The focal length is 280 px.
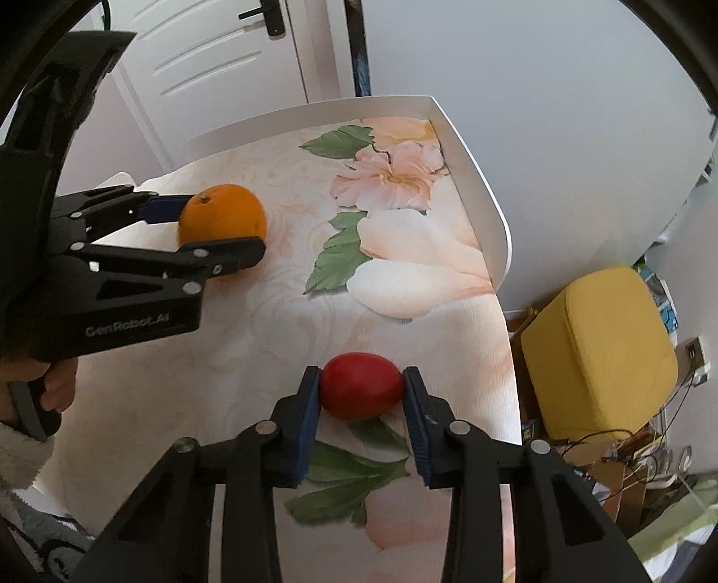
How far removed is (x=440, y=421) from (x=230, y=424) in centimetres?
10.4

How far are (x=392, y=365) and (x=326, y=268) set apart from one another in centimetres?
7.4

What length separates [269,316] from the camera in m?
0.148

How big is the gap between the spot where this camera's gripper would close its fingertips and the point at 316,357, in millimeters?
26

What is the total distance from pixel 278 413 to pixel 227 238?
94 mm

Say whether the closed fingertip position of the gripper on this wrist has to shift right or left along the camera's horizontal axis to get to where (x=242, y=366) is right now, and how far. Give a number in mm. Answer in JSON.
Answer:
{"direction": "left", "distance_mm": 64}

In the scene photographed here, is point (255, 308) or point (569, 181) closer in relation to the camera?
point (255, 308)

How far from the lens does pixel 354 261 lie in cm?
16.0

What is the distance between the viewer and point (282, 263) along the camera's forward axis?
165 millimetres

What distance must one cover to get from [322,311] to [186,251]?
7.7cm

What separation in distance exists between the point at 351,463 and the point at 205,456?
0.068 metres

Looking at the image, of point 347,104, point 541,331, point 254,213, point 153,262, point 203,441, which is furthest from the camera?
point 541,331

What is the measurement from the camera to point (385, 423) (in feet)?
0.385

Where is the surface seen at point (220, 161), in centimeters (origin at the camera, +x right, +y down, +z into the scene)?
(-14.9, -15.4, 23.8)

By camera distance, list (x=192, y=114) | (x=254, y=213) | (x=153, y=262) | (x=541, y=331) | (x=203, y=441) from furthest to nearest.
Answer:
(x=192, y=114) > (x=541, y=331) > (x=254, y=213) > (x=203, y=441) > (x=153, y=262)

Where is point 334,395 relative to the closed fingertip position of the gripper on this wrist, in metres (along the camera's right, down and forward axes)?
(-0.011, -0.001, -0.023)

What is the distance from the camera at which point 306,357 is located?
0.136 m

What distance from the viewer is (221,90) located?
2.449ft

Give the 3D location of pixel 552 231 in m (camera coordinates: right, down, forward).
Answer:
(0.422, -0.163, 0.480)

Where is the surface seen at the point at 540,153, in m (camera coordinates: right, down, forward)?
(0.284, -0.239, 0.314)

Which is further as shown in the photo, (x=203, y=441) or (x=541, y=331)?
(x=541, y=331)

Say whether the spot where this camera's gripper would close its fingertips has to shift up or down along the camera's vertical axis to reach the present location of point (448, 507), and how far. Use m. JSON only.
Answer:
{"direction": "down", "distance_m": 0.054}

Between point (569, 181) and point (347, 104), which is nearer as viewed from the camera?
point (347, 104)

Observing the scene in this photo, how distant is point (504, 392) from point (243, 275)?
16.2cm

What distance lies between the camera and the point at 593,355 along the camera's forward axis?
1.320 feet

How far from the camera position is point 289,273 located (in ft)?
0.527

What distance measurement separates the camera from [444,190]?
17.9 centimetres
